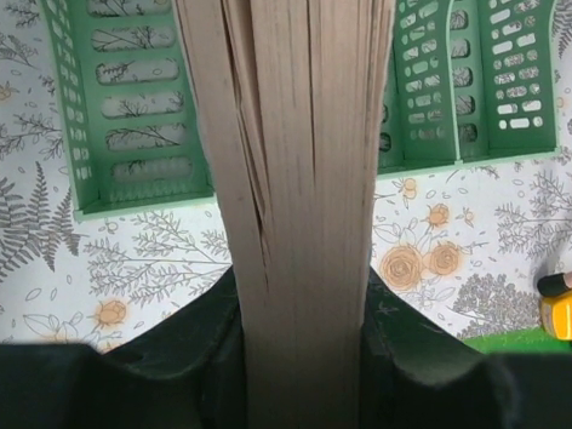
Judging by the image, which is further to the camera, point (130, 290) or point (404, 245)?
point (404, 245)

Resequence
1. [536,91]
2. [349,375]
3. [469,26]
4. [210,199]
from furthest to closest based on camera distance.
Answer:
[469,26], [536,91], [210,199], [349,375]

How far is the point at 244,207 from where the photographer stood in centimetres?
8.5

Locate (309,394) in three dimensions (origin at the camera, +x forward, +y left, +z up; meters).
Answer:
(0.099, -0.005, -0.034)

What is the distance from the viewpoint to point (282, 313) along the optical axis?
93 mm

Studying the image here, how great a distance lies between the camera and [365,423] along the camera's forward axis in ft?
0.29

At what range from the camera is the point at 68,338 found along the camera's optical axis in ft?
1.29

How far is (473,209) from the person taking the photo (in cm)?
45.0

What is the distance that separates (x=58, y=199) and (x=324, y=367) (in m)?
0.33

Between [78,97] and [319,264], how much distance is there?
310 mm

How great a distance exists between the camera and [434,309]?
1.486 feet

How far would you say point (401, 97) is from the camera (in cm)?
40.9

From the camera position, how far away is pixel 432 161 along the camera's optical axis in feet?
1.22

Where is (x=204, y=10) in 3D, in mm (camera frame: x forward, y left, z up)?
(72, 11, 29)

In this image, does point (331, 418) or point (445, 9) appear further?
point (445, 9)

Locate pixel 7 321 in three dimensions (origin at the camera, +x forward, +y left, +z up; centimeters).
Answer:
(38.3, 19.8, -7.6)

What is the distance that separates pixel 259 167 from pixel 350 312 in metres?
0.03

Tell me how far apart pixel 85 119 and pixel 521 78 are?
0.32m

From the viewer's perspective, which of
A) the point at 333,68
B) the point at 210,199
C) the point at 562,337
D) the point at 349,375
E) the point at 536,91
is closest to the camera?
the point at 333,68

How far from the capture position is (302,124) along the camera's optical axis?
78 mm

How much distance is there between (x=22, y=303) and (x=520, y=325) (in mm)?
417

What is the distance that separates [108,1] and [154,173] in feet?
0.41
